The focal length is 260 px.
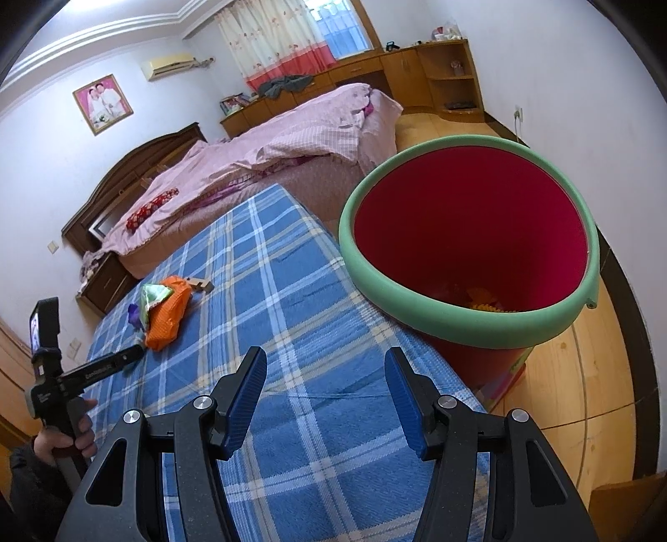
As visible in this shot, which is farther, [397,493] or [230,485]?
[230,485]

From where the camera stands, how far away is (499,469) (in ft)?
0.165

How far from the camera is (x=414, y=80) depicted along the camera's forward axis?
1.943 metres

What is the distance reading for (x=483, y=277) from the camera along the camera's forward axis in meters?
0.356

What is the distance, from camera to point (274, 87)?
2.438m

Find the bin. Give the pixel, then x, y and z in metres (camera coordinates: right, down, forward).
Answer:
(458,321), at (0.071, 0.019, 0.126)

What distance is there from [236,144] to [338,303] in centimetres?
195.6

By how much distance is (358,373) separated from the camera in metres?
0.151

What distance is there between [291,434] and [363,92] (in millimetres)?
1908

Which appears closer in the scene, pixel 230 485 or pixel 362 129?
pixel 230 485

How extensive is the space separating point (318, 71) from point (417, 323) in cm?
344.1

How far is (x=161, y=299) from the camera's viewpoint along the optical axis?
0.845 ft

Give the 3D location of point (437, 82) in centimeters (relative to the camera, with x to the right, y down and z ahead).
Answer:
(105.4, -195.1, 173.5)

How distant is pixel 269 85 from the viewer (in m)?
2.510

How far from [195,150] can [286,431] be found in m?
2.995

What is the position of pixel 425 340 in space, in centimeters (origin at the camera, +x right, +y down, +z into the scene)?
(5.9, 3.3, 14.6)

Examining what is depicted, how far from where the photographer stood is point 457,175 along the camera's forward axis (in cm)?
26.1

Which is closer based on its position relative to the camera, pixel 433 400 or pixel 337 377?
pixel 433 400
